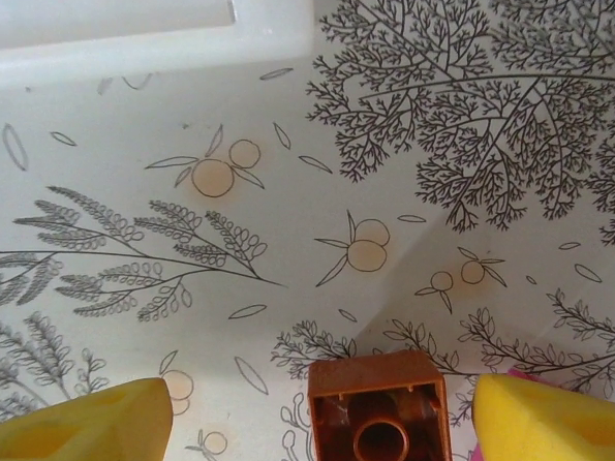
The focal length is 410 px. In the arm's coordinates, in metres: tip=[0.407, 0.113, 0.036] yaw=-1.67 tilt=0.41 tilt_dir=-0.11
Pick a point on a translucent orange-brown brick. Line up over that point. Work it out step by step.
Translucent orange-brown brick: pixel (378, 434)
Going straight down, the gripper lands at: (322, 393)
Error right in the picture ≈ 0.013 m
Error up in the picture ≈ -0.012 m
Picture right, in the arm's axes = (cos(yaw), sin(yaw)) = (cos(-1.67), sin(-1.67)) = (-0.099, -0.995)
Picture up, in the arm's axes = (-sin(yaw), cos(yaw)) = (0.995, -0.099)
Move = error right × picture right + error up × picture up = 0.013 × (-0.099, -0.995) + (-0.012) × (0.995, -0.099) = (-0.013, -0.012) m
New position = tip + move = (0.407, 0.113) + (-0.013, -0.012) = (0.394, 0.101) m
Distance to move = √((-0.013)² + (-0.012)²) = 0.018 m
Lined up to begin with (within 0.02 m)? 0.018 < 0.02, so yes
